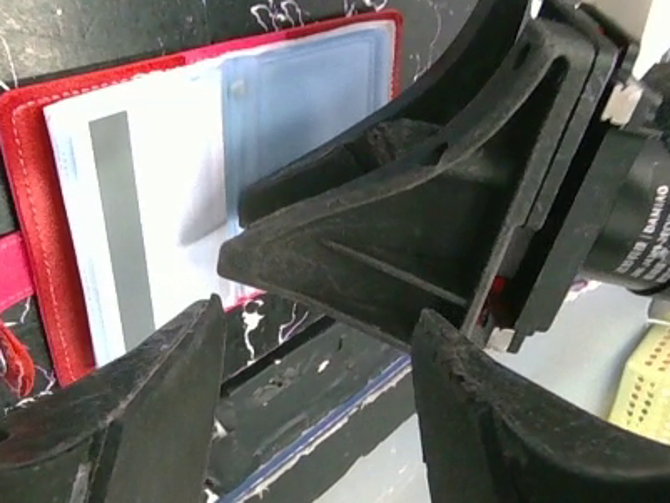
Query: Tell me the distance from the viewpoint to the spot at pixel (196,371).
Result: Around 11.5 cm.
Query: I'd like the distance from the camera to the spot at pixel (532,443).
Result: Around 6.9 cm.
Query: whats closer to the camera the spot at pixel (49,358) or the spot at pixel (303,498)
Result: The spot at pixel (49,358).
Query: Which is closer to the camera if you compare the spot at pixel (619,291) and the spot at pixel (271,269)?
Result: The spot at pixel (271,269).
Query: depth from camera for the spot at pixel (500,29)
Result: Around 20.2 cm.
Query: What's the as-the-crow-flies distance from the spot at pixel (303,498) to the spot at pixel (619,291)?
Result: Around 45.0 cm.
